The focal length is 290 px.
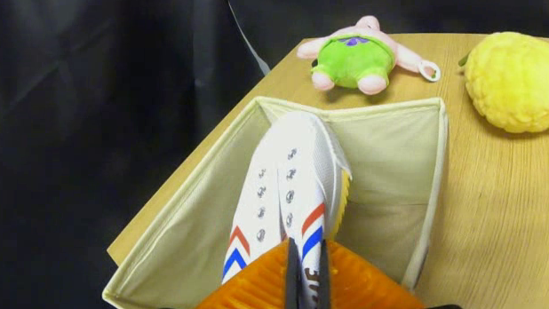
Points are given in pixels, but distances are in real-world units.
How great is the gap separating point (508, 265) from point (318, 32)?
87.4 cm

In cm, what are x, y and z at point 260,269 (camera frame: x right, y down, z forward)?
(-0.7, 5.7, 11.7)

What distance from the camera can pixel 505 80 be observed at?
0.817ft

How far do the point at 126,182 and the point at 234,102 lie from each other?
0.512m

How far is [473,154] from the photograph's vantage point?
0.308 m

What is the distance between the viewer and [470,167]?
0.984 feet

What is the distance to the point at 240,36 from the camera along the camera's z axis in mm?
994

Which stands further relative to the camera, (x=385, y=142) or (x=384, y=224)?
(x=384, y=224)

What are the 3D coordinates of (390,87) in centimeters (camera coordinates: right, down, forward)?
(20.3, -13.3, 47.0)

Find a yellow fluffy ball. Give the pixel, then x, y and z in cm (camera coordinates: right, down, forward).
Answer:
(521, 81), at (27.7, -8.7, 23.1)

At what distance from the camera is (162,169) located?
944 millimetres

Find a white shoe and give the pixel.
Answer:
(292,183)

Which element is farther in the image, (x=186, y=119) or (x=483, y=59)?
(x=186, y=119)

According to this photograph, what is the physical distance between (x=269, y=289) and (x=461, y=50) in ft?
1.925

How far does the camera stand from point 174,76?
0.898 metres

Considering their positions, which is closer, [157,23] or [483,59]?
[483,59]

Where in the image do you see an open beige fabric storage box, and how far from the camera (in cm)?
(413,148), 22.4 cm

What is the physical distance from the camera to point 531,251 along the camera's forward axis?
0.629ft

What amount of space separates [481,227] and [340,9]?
0.750 m

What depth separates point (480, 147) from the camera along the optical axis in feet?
1.011
